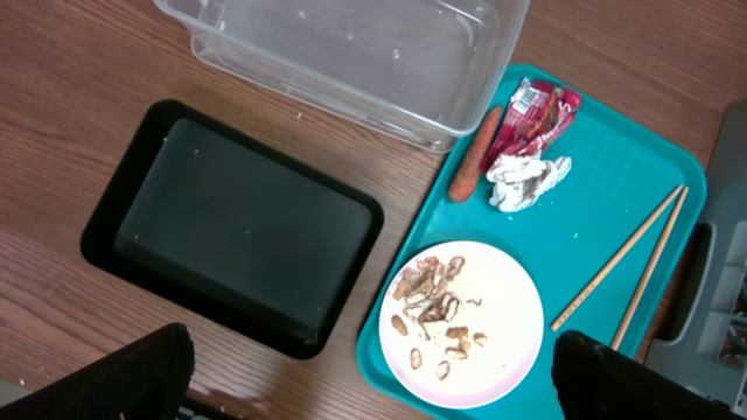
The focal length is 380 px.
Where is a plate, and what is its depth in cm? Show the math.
Pixel: (494, 279)
Edge pixels: (379, 324), (543, 324)
Apparent size = 543 - 379 = 164 px
True size ≈ 18.5 cm
Distance = focal length × true size / apparent size = 380 × 18.5 / 164 = 42.9 cm
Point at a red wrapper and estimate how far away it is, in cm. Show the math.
Pixel: (540, 114)
Edge pixels: (504, 120), (552, 142)
Apparent size = √((552 - 504)² + (142 - 120)²) = 53 px
True size ≈ 5.9 cm
Distance = focal length × true size / apparent size = 380 × 5.9 / 53 = 42.3 cm
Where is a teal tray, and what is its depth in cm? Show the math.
Pixel: (562, 237)
Edge pixels: (420, 211), (647, 324)
Apparent size = √((647 - 420)² + (324 - 211)²) = 254 px
True size ≈ 30.4 cm
Distance = focal length × true size / apparent size = 380 × 30.4 / 254 = 45.5 cm
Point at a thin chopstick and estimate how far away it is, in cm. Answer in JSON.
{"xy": [619, 256], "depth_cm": 45.4}
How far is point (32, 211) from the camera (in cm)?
40.7
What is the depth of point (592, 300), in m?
0.454
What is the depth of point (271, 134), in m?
0.431
